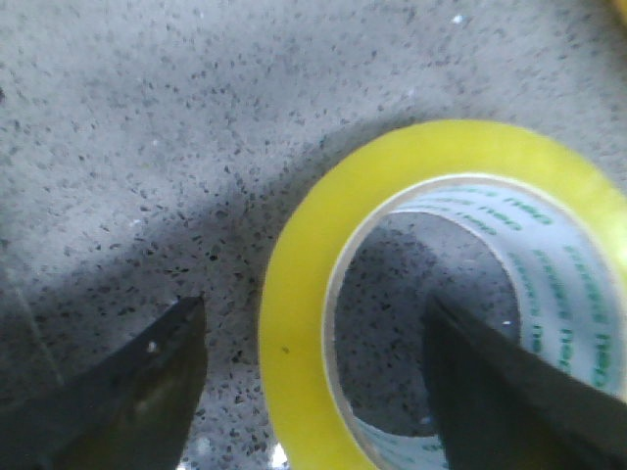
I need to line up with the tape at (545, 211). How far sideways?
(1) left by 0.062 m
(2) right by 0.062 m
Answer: (2)
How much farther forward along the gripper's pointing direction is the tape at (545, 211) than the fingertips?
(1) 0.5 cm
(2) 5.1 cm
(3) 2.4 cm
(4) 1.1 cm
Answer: (3)
